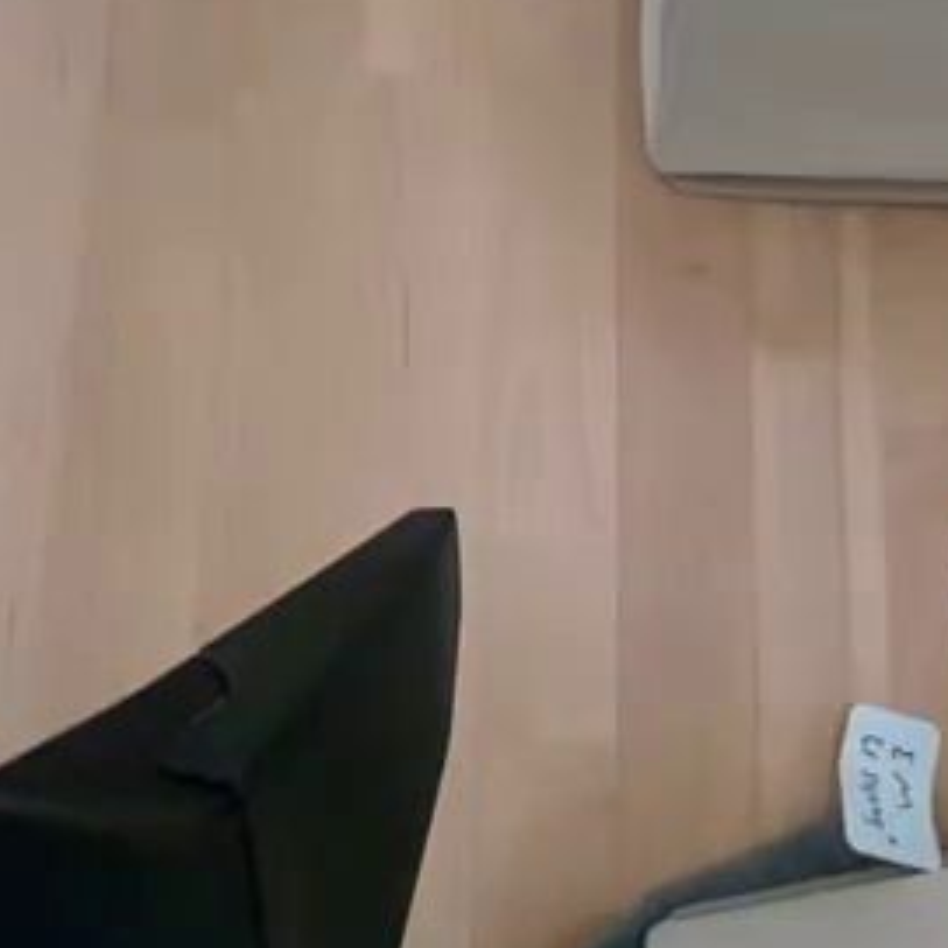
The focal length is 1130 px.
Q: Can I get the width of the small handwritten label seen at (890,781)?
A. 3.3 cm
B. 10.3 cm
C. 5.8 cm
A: A
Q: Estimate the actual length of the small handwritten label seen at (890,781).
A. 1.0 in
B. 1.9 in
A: B
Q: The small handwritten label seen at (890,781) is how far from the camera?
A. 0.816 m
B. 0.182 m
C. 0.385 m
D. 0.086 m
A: C
